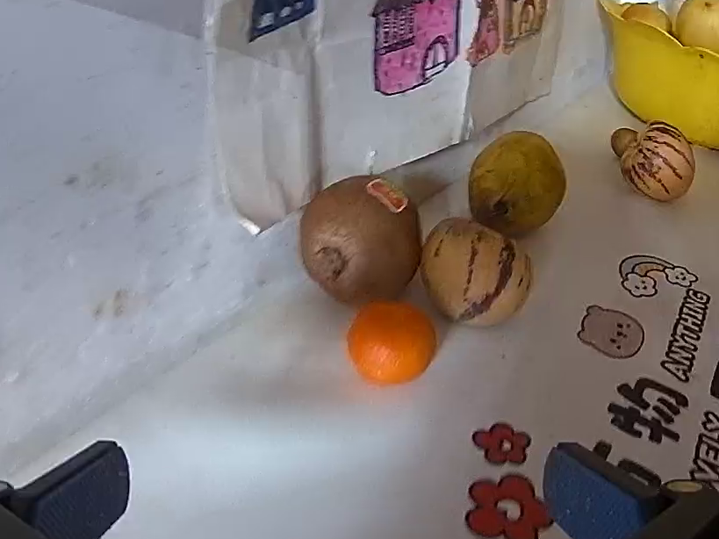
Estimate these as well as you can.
Asked which side of the striped melon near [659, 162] the small orange near [391, 341] is on, which answer would be the truth, left or right? left
A gripper starting at the camera moves straight at a fixed speed. Which of the striped melon or the brown stickered kiwi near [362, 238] takes less time to reach? the brown stickered kiwi
Of the statements the striped melon is nearer or the small orange near [391, 341] is nearer, regarding closeness to the lens, which one holds? the small orange is nearer
A caption banner slides in from one edge of the photo. From which edge, bottom or top, must it come to cover the small orange near [391, 341] before the brown stickered kiwi? bottom
Suppose someone rolled the striped melon directly at the small orange near [391, 341]. Would it head toward the right or left of the photo? left
